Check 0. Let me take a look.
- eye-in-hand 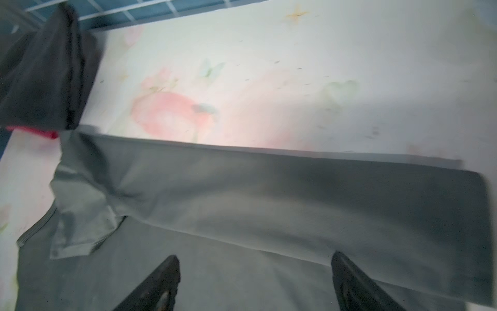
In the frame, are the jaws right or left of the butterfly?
Right
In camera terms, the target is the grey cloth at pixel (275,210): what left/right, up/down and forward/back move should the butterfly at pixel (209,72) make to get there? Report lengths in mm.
Right: 94 millimeters, down: 183 millimeters, back: 79 millimeters
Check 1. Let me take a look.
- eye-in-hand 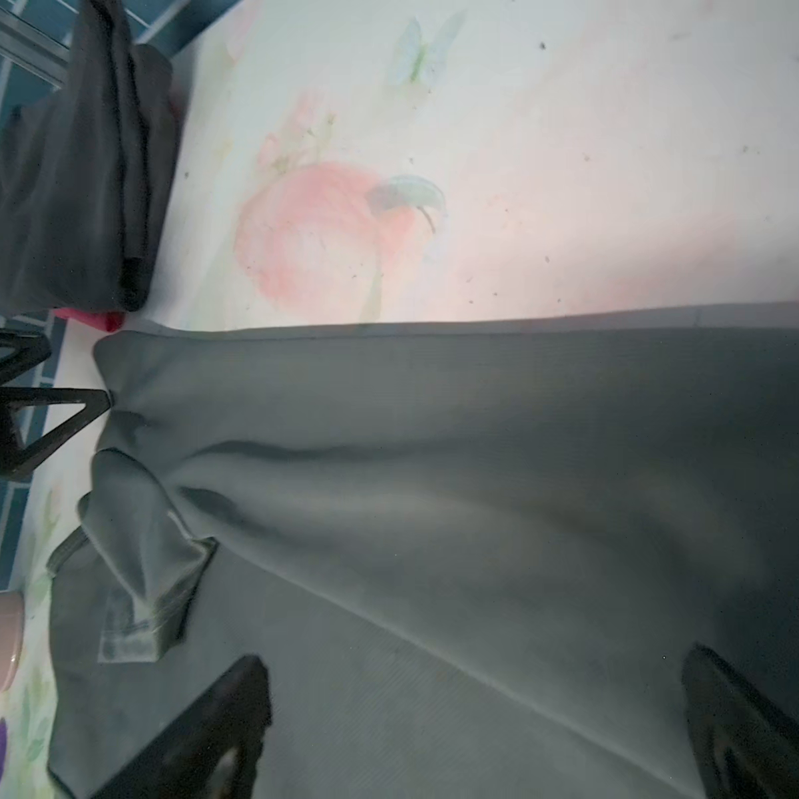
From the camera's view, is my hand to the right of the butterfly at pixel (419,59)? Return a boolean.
True
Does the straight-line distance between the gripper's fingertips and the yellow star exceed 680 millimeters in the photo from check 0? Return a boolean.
False
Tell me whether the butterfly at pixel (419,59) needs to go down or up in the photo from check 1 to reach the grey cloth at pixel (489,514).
Down
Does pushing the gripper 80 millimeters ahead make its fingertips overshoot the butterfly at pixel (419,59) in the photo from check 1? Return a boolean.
False
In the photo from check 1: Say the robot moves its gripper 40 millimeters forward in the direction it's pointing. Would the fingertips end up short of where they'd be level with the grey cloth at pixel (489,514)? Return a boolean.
True
